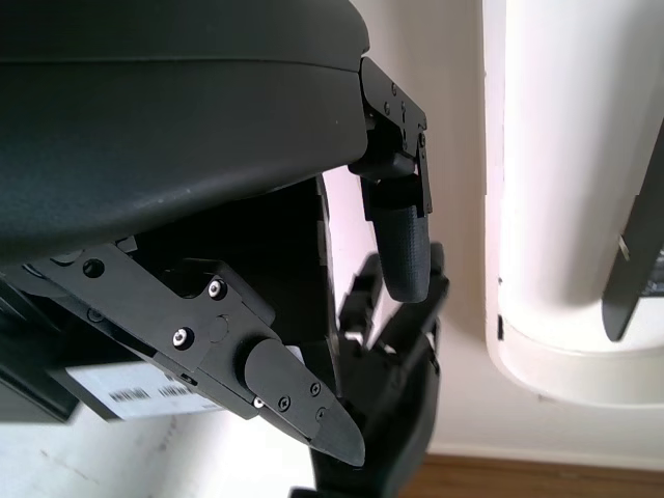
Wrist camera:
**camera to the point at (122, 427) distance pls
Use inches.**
8.8 in from the camera.

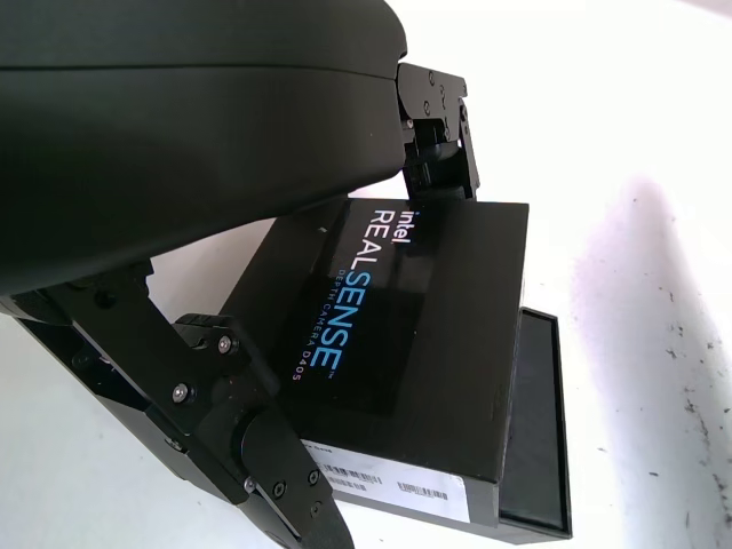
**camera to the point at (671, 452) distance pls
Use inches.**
8.7 in from the camera.

